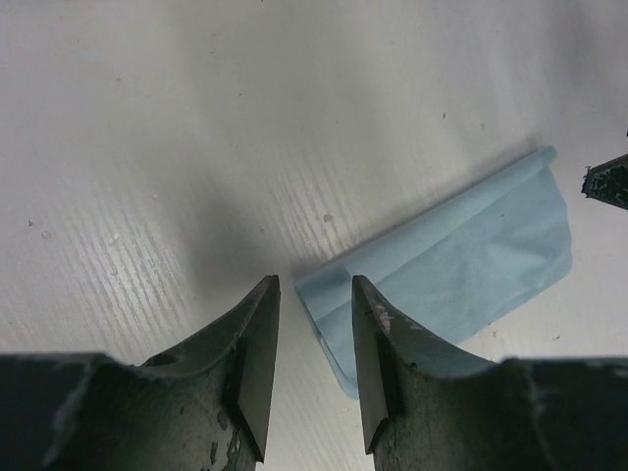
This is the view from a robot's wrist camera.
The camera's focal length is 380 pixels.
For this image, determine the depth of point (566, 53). 7.2 in
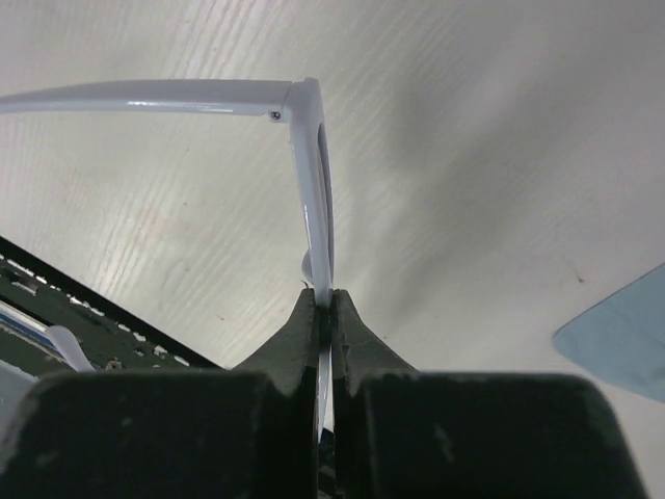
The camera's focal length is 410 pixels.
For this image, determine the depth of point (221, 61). 7.0 in
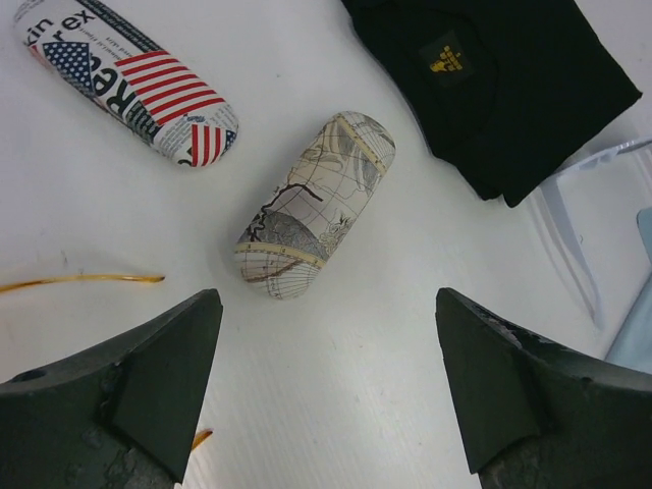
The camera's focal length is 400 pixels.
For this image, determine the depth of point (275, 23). 13.2 in
